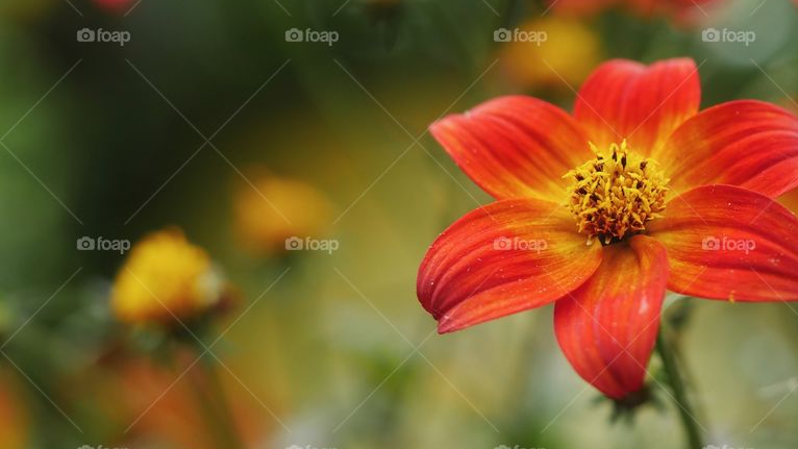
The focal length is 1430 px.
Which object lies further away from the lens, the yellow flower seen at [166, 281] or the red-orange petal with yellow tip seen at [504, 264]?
The yellow flower, I'd say.
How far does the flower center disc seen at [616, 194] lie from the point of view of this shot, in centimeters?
About 13cm from the camera.
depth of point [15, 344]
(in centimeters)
Around 16cm.
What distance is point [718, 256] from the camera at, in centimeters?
About 12cm from the camera.
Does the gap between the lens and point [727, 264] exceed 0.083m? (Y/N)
Y.
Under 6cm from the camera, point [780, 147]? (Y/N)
N.
